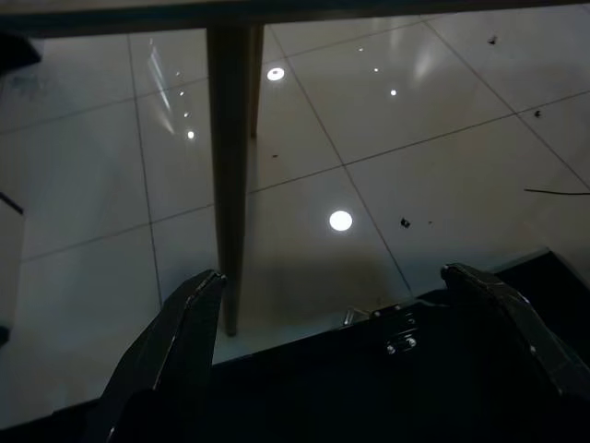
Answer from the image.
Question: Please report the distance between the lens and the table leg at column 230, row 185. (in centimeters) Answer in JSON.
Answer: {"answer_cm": 50.6}

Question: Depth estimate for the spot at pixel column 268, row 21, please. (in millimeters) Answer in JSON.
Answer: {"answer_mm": 252}

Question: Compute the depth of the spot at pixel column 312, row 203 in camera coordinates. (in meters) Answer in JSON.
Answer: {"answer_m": 1.070}

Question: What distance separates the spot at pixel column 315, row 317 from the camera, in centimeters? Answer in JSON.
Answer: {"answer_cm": 88.6}

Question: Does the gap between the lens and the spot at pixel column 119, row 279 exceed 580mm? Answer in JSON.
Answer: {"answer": true}

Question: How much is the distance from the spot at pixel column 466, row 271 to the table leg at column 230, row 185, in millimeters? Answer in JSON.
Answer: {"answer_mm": 430}

